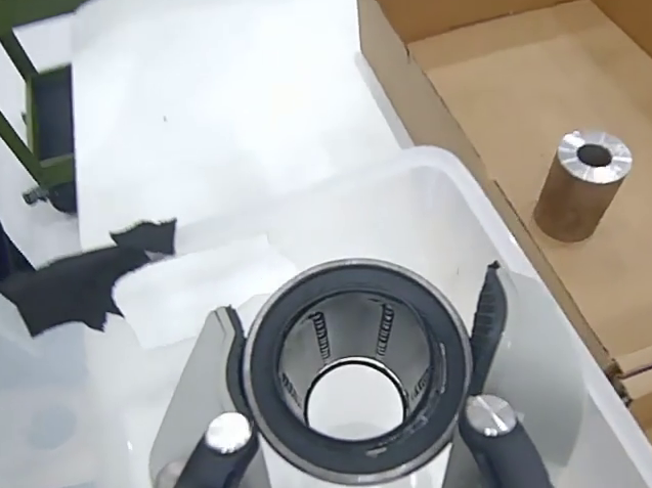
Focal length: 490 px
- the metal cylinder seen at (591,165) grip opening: 3.5 centimeters.
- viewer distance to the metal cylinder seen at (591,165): 25.9 centimeters.
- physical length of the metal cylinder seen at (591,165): 6.1 centimeters.
